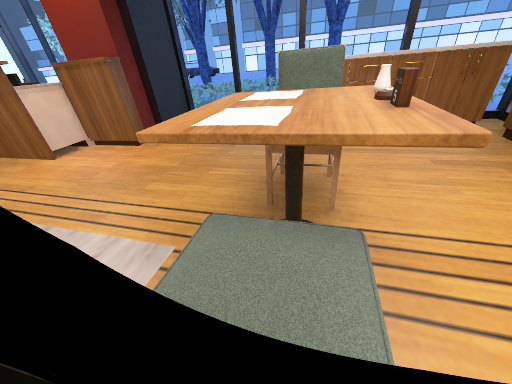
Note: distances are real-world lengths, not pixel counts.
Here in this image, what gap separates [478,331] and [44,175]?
3522 mm

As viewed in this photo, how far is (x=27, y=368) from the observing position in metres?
0.239

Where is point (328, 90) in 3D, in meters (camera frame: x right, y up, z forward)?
(0.327, 0.457, 0.955)

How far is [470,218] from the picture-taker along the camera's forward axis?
122.2 centimetres

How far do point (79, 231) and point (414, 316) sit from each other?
188.6cm

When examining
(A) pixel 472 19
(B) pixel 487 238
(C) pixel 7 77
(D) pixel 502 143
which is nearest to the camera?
(B) pixel 487 238

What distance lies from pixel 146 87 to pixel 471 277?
11.984 ft

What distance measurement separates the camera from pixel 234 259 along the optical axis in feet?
1.557

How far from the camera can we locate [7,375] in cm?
20.3

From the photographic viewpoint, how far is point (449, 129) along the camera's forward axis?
38.9 cm

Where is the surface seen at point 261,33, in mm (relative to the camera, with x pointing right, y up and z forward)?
(596, 17167, 22963)

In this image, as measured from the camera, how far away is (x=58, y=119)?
2.774m

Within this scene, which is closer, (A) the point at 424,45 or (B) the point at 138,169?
(B) the point at 138,169

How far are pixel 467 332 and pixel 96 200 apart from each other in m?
2.327

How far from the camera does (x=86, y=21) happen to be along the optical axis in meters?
2.437

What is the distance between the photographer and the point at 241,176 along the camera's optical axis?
1.911 meters

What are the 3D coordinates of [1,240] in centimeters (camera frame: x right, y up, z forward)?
(-2.2, -0.4, 1.9)

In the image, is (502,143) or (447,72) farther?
(447,72)

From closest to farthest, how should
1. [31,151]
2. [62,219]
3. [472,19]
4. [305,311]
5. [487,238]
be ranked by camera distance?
[305,311] < [487,238] < [62,219] < [31,151] < [472,19]

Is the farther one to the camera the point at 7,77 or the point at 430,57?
the point at 7,77

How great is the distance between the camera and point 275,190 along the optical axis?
1658mm

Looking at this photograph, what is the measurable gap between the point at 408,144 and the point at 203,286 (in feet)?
1.584

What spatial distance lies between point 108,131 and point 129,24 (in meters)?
1.348
